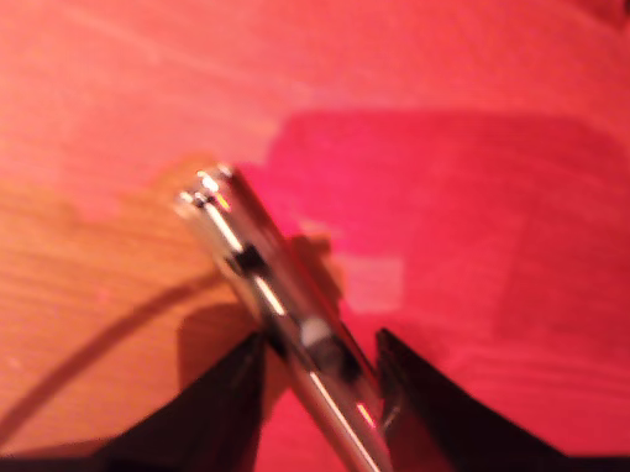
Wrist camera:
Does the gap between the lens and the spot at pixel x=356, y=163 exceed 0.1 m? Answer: Yep
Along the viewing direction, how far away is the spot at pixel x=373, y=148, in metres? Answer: 0.146 m
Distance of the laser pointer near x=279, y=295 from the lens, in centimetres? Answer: 12.5 cm
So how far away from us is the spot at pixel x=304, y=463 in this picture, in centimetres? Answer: 15.6 cm
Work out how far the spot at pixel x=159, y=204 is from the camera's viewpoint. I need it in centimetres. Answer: 13.0 cm
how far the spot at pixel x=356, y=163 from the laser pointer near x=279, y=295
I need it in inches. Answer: 1.7 in
